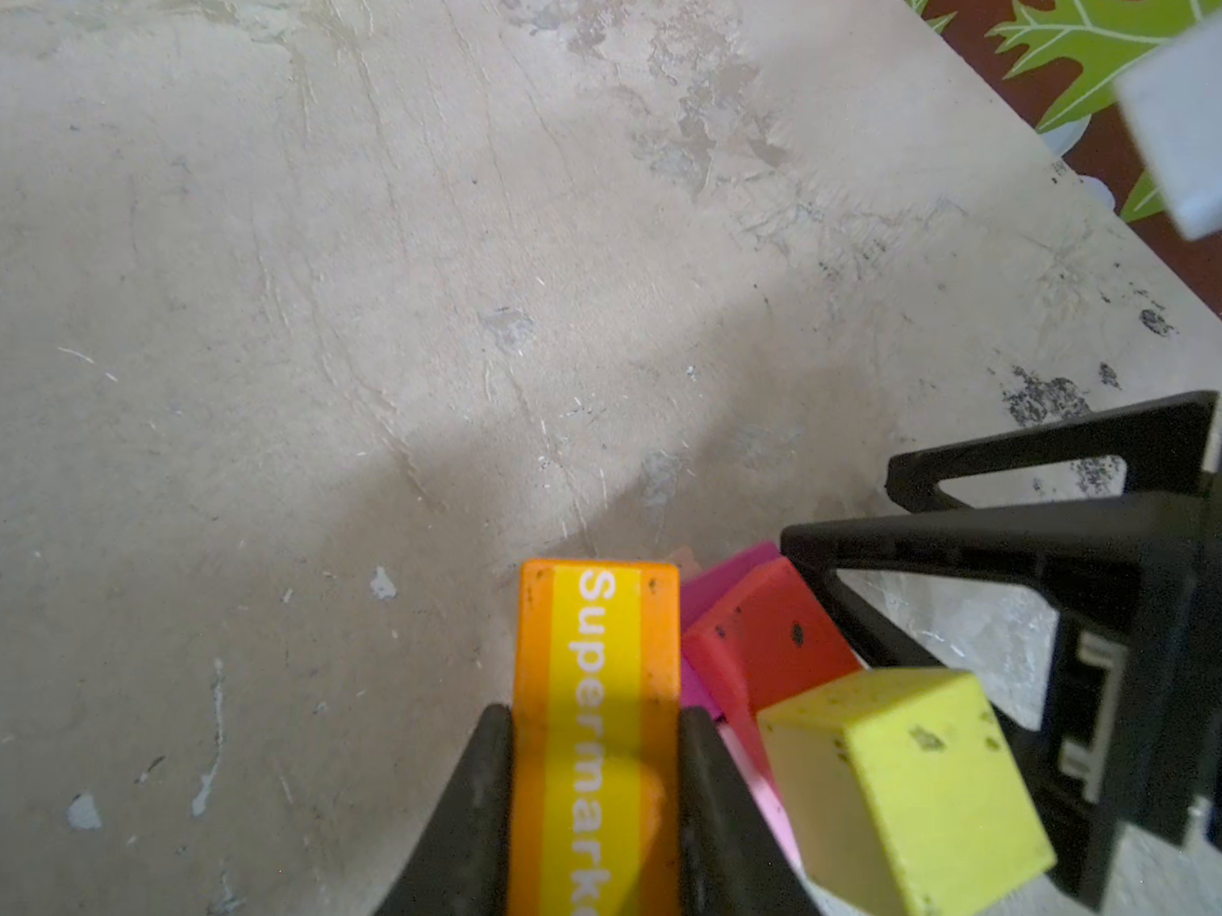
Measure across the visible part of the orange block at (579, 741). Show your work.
Real size ≈ 2.6 cm
Endpoints: (515, 741), (675, 741)
Size in pixels = 675 - 515 = 160 px
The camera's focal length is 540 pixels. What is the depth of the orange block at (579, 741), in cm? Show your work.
Depth = focal length * real size / size in pixels = 540 * 2.6 / 160 = 8.8 cm
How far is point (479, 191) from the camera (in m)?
0.20
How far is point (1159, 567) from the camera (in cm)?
7.7
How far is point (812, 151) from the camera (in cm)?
25.9
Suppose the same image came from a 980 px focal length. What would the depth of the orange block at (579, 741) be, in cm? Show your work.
Depth = focal length * real size / size in pixels = 980 * 2.6 / 160 = 15.9 cm
